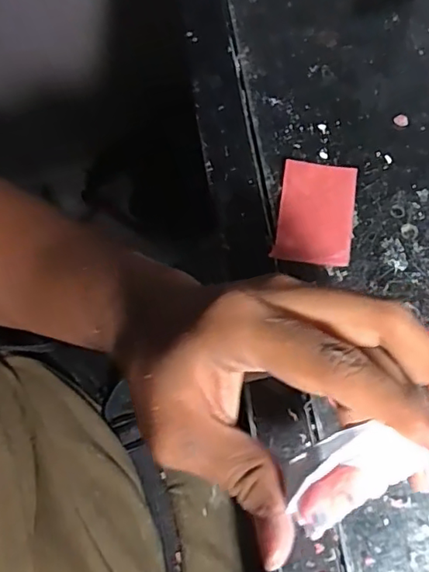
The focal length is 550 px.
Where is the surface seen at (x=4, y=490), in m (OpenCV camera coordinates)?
(-0.094, 0.092, 0.297)

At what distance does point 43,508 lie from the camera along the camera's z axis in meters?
0.315

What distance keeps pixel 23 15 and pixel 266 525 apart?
0.768 meters

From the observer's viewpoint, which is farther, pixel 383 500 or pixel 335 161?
pixel 335 161

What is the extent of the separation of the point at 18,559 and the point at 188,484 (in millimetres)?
104

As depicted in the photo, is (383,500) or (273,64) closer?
(383,500)

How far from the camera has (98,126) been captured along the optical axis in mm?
993

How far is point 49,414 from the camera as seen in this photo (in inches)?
13.67

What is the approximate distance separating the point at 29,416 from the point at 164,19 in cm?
64.5

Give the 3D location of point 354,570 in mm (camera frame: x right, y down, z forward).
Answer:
(74, 142, 295)

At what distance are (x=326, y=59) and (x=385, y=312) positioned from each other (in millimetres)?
233

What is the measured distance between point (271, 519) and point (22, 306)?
226 mm

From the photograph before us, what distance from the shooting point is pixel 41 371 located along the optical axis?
371 mm

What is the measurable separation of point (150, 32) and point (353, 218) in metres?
0.617

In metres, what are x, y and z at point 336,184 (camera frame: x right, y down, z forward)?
(0.079, -0.066, 0.343)

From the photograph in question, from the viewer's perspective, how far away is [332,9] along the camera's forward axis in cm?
37.8

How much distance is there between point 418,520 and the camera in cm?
29.4

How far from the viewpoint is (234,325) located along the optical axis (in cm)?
20.9

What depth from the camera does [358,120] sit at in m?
0.353

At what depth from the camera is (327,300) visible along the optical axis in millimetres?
217
